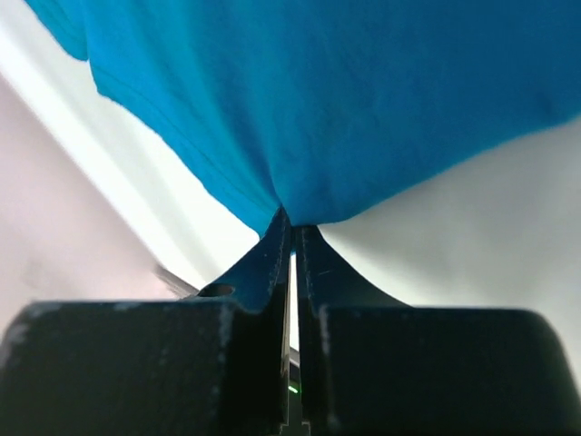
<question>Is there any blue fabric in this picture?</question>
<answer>Yes, there is.</answer>
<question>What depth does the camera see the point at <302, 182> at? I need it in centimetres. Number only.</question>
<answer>13.3</answer>
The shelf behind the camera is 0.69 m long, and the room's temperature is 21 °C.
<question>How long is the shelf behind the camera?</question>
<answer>The shelf behind the camera is 0.69 m long.</answer>
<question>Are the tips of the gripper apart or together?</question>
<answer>Together, nearly touching</answer>
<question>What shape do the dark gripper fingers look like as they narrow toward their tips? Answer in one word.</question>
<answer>Triangular</answer>
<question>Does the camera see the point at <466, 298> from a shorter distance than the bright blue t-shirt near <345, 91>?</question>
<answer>no</answer>
